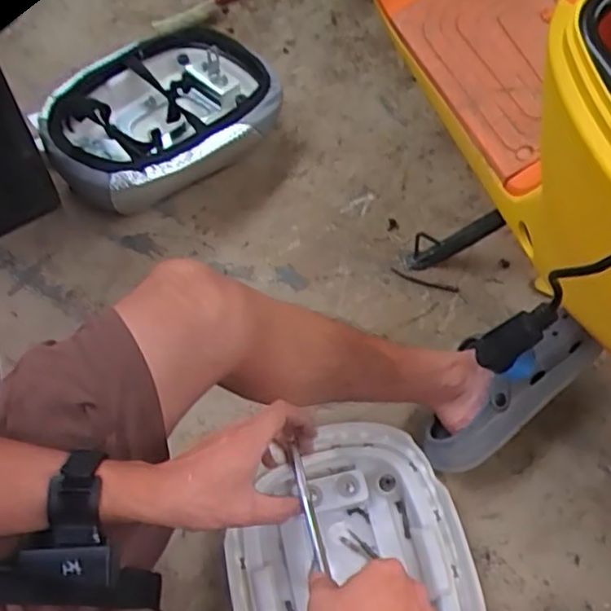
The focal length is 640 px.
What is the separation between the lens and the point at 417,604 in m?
0.410

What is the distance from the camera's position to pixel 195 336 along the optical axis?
578 mm

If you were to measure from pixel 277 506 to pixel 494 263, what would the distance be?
56.5 centimetres

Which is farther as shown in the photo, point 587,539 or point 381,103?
point 381,103

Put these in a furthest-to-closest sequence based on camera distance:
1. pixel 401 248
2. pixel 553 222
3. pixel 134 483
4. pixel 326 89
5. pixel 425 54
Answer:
pixel 326 89
pixel 401 248
pixel 425 54
pixel 553 222
pixel 134 483

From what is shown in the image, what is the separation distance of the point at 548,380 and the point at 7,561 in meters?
0.602

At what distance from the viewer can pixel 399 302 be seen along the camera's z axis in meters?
0.918

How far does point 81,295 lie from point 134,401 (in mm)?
424

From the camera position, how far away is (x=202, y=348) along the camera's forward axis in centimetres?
58.8

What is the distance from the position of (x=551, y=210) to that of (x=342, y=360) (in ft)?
0.865

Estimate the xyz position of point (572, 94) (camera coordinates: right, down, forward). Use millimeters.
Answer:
(175, -138, 420)

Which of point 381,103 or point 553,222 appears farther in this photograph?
point 381,103

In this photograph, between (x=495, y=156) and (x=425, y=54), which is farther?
(x=425, y=54)

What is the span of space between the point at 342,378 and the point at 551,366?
0.269 m

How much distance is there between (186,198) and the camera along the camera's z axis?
3.170 feet

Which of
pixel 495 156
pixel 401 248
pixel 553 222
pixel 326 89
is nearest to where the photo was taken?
pixel 553 222

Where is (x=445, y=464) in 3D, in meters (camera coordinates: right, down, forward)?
(0.165, 0.189, 0.760)

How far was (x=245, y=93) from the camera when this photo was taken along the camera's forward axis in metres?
0.960

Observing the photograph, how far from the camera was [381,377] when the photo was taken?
0.728m

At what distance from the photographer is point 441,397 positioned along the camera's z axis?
0.766 meters

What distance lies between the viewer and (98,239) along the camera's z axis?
37.26 inches

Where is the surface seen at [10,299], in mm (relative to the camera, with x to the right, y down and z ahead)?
(-417, -9, 908)

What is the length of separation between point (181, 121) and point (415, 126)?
37.1 centimetres
